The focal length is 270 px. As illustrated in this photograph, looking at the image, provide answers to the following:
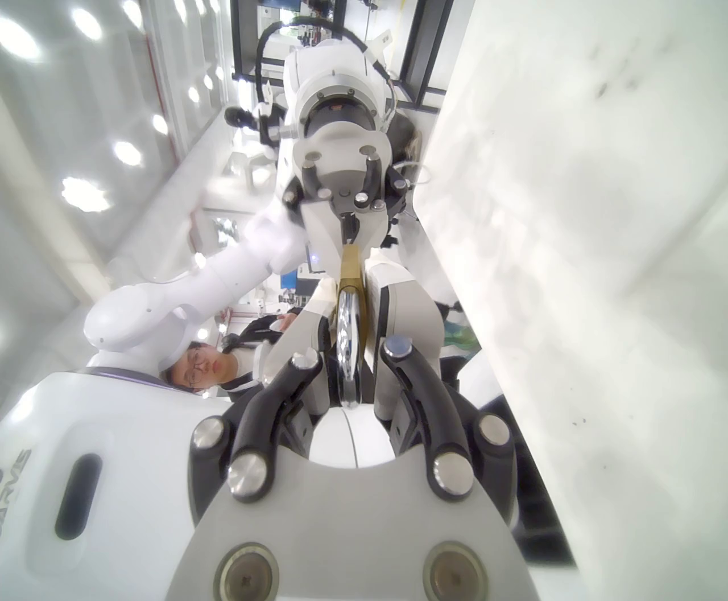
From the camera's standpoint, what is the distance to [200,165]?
4.748 m

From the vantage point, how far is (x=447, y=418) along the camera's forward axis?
0.222ft

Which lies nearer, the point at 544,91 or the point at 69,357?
the point at 544,91

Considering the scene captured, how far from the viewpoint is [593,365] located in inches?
7.48

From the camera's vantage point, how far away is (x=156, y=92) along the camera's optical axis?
3885 millimetres

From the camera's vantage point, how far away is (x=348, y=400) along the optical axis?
0.092 metres

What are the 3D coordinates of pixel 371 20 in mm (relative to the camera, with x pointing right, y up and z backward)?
(136, 3217, -3115)

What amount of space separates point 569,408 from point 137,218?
5.417 meters

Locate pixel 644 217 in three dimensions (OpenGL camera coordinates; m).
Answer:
(0.179, 0.044, -0.160)

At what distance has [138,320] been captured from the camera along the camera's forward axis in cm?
38.5

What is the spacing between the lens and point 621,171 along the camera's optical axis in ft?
0.567

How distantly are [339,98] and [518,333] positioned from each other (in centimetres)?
26.8

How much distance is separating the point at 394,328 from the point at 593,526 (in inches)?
9.32

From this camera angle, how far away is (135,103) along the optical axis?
3.603 m

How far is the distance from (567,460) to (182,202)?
5491 mm

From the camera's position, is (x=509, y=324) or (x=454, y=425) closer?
(x=454, y=425)

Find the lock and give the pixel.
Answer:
(350, 268)

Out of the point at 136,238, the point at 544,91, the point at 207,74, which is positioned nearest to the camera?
the point at 544,91
